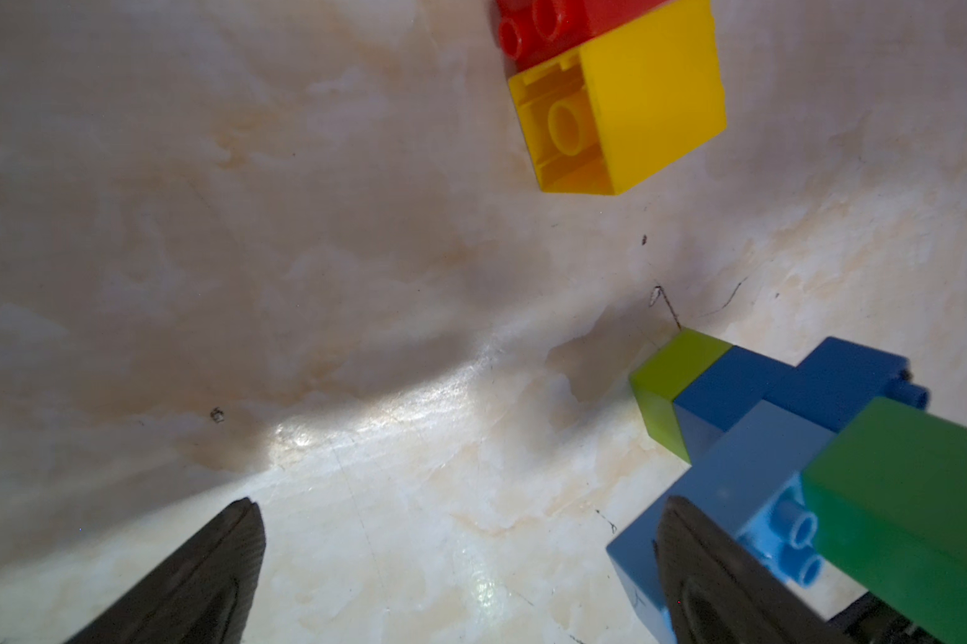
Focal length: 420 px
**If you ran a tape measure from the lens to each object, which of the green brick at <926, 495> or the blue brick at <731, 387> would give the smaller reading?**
The green brick

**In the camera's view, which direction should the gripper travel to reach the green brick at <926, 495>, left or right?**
Right

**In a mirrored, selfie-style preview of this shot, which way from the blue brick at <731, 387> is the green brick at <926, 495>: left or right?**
Left

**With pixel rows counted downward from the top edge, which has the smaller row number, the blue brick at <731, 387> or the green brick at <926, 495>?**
The blue brick

